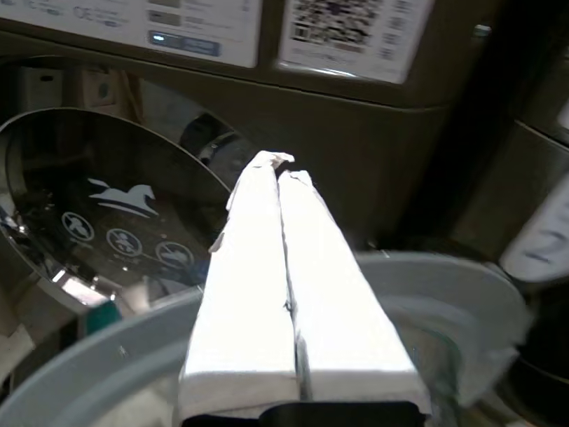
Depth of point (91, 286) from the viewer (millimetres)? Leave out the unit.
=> 760
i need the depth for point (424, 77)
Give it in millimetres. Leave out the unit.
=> 360
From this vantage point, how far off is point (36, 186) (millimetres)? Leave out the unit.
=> 608
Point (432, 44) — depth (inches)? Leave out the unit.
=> 13.3
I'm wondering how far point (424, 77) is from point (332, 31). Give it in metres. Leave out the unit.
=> 0.079
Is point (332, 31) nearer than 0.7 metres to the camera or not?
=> Yes.
